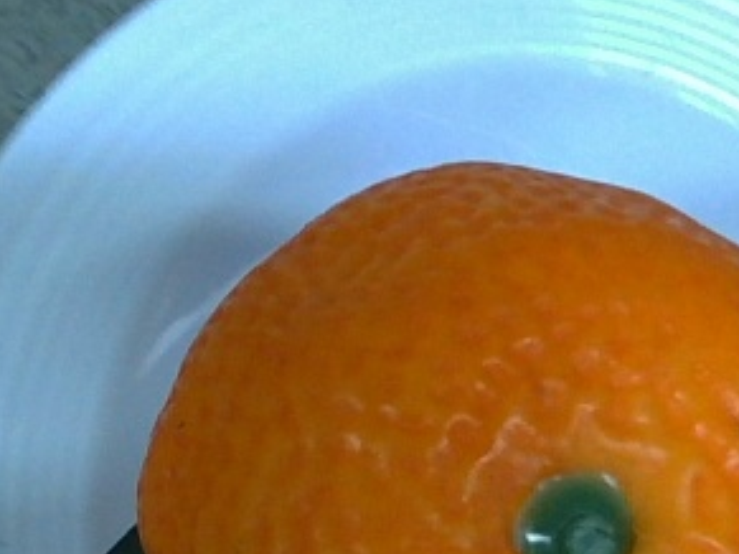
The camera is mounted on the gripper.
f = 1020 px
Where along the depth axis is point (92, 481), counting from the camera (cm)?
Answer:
15.2 centimeters.
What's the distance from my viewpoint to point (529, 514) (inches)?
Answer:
2.8 inches.
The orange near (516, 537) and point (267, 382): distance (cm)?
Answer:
2.4 centimeters.
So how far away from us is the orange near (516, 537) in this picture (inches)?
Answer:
2.8 inches.
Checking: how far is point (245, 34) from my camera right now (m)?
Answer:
0.175 meters.
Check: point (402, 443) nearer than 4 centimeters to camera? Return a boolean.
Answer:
False
